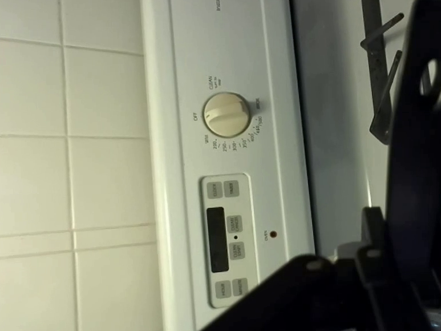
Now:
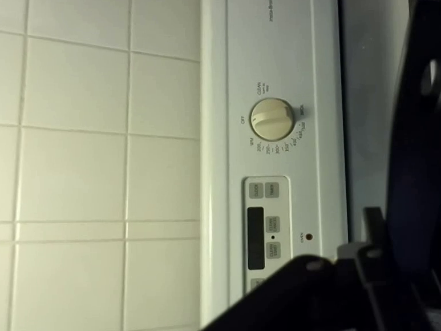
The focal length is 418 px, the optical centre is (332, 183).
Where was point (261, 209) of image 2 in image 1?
[221, 209]
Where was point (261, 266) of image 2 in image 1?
[224, 268]
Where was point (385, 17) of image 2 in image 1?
[337, 3]
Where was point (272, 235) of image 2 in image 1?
[235, 235]
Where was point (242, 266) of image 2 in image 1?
[205, 269]
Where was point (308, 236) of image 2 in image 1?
[273, 234]
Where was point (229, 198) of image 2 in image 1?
[186, 200]
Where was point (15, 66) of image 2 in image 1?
out of view
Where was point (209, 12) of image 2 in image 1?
[151, 2]
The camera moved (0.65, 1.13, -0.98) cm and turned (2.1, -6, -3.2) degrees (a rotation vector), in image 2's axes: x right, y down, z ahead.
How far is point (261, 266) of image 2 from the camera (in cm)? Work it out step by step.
Match in image 1: (224, 268)
Lens distortion: small
With the camera's turn undone = (224, 268) rotated by (-2.1, 6, 3.2) degrees = (264, 277)
Shift in y = 277 − 266 = 11 px
Pixels from centre = 277 − 183 = 94 px
Depth = (focal length × move down − pixels from centre × move ahead) ÷ shift = (418 × 1.13 − 94 × (-0.98)) ÷ 11 = (472.34 − (-92.12)) ÷ 11 = 564.46 ÷ 11 = 51.3 cm
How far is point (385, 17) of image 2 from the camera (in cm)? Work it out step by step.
Match in image 1: (337, 3)
Lens distortion: small
With the camera's turn undone = (337, 3) rotated by (-2.1, 6, 3.2) degrees = (390, 21)
Shift in x = 390 − 385 = 5 px, too small to triangulate
Depth by eye ≈ 64.2 cm
